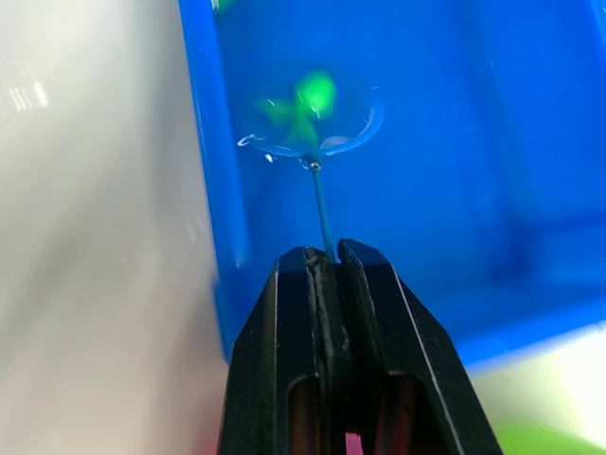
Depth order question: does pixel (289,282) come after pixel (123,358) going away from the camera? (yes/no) no
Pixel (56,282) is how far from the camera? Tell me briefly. About 17.8 cm.
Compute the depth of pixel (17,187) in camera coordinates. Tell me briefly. I'd say 17.6 cm.
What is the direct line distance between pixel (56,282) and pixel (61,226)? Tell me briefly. Approximately 2.7 cm.
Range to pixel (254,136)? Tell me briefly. Pixel (254,136) sits about 15.8 cm away.
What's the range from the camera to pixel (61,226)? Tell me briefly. Somewhere near 18.0 cm.
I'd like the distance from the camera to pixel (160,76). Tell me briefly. About 19.5 cm.
